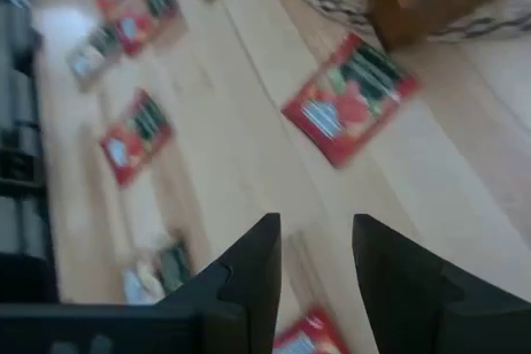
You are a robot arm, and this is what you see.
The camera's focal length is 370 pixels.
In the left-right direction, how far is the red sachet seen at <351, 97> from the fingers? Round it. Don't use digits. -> four centimetres to the right
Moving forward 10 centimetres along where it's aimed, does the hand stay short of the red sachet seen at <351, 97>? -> yes
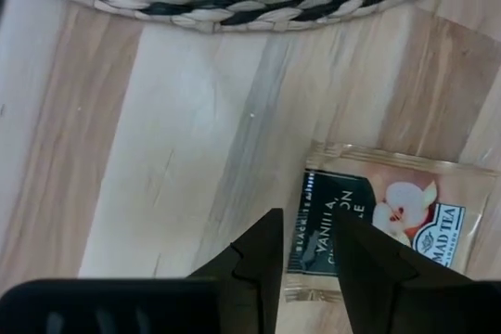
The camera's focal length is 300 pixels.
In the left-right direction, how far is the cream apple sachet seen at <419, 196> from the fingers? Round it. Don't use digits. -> five centimetres to the right
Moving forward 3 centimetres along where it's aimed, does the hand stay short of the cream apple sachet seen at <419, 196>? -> no
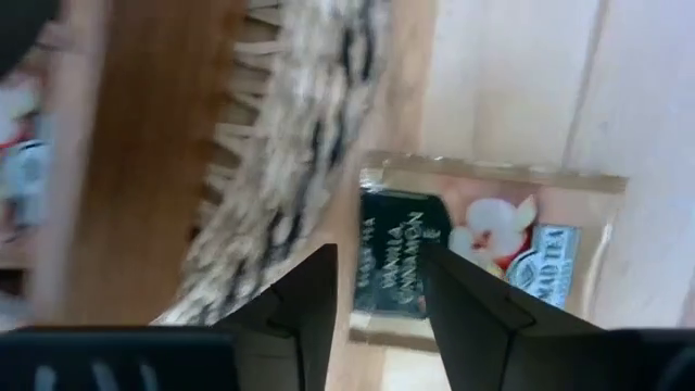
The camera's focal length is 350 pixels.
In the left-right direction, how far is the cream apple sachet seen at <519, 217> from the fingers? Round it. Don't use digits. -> four centimetres to the right
